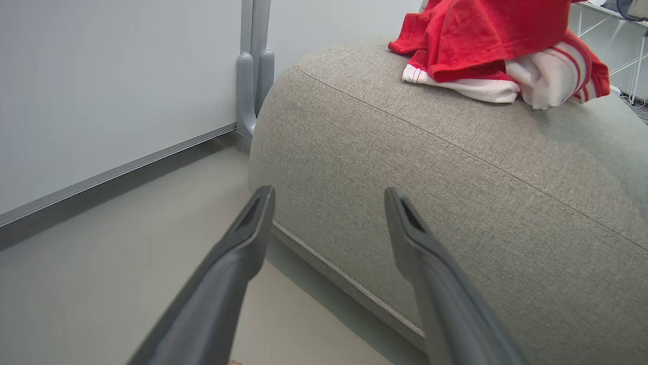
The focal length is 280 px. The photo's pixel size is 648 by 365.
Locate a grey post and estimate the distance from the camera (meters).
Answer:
[254, 59], 0.597 meters

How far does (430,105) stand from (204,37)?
0.413 meters

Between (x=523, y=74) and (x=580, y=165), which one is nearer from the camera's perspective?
(x=580, y=165)

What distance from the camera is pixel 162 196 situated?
53.0 centimetres

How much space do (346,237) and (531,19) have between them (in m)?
0.284

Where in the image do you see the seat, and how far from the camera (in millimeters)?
[468,200], 244 millimeters

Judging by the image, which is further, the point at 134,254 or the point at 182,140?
the point at 182,140

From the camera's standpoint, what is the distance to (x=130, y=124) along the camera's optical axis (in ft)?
1.448

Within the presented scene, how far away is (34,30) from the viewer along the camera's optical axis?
0.287 meters

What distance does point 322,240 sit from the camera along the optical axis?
353mm

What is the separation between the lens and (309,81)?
0.312m

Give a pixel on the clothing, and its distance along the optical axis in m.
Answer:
(496, 48), 0.260 m

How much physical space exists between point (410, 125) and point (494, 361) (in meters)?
0.240

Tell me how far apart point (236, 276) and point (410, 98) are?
262 mm

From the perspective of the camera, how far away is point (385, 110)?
0.277 m

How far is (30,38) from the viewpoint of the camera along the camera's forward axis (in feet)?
0.943

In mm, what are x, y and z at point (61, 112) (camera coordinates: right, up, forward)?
(-353, 94, 352)

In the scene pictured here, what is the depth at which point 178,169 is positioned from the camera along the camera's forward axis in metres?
0.597

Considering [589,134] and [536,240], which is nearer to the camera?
[536,240]

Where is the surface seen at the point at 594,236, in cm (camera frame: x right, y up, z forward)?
(21.8, -4.4, 21.4)
